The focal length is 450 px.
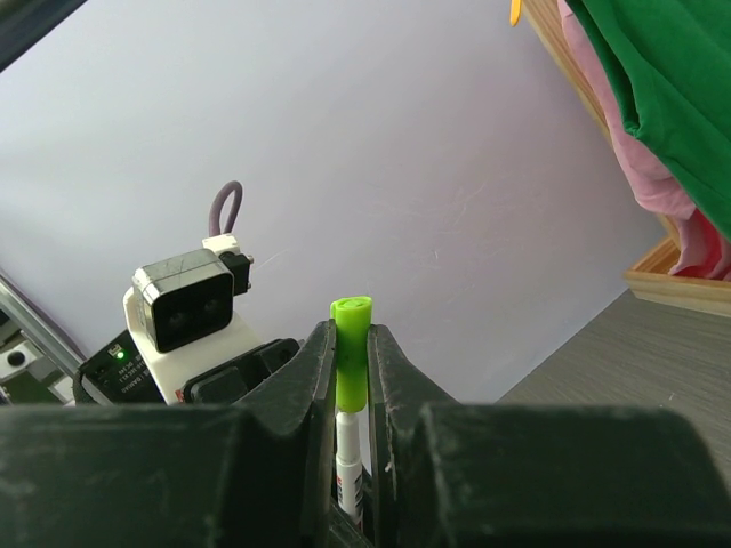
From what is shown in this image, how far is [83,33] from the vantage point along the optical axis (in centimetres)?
70.0

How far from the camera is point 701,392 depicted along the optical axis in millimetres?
518

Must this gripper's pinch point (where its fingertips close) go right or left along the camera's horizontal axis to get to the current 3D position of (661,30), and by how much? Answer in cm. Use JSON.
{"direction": "right", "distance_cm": 25.4}

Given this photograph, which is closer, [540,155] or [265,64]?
[265,64]

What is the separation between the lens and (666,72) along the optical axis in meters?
0.381

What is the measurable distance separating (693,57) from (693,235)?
0.250m

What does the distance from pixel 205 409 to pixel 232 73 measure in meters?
0.798

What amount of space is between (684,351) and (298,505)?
68.5 cm

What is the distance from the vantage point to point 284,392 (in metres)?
0.087

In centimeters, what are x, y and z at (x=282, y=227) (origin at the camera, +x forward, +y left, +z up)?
(76.8, 13.1, 8.8)

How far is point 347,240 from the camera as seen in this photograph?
2.567 feet

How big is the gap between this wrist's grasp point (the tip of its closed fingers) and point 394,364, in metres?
0.047

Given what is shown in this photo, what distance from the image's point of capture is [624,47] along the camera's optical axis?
1.226 ft

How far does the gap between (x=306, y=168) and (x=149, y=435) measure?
2.482 feet

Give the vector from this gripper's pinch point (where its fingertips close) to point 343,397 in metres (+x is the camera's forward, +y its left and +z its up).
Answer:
(0.001, 0.003, -0.022)

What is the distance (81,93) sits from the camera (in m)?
0.709

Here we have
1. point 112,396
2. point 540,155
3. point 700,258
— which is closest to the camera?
point 112,396

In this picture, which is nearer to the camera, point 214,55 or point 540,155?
point 214,55

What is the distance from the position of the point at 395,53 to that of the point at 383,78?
0.153ft

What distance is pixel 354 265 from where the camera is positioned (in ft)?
2.589

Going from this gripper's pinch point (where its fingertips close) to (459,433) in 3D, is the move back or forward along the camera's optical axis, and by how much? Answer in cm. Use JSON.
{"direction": "back", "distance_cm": 11.7}

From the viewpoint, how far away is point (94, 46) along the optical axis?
0.703 metres

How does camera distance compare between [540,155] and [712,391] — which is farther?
[540,155]

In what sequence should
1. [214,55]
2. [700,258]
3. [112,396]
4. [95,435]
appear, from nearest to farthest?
[95,435] < [112,396] < [700,258] < [214,55]

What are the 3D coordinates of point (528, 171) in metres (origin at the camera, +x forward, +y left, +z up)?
(0.797, -0.301, 0.192)

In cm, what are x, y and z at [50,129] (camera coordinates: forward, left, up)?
(71.2, 49.5, 24.0)

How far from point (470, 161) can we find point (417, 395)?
0.758m
